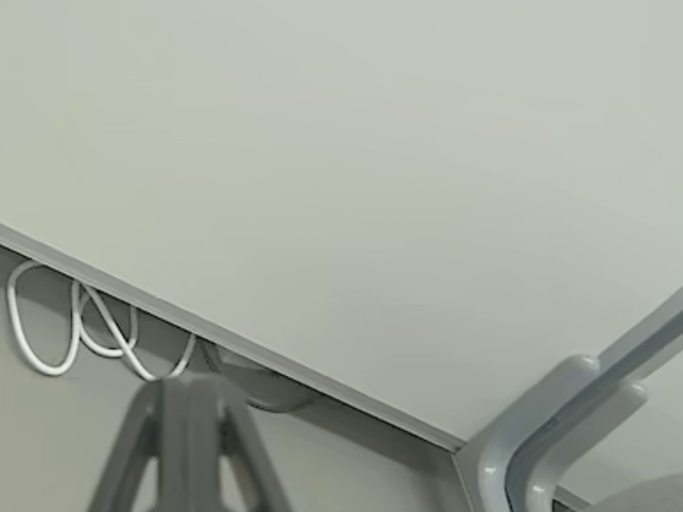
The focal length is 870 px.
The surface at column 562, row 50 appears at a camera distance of 0.718 meters.
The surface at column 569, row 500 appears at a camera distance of 1.064 meters.
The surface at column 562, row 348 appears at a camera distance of 0.908 meters.
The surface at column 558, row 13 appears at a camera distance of 0.701 meters.
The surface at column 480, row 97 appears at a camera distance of 0.731 meters.
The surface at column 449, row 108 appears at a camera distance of 0.732 meters.
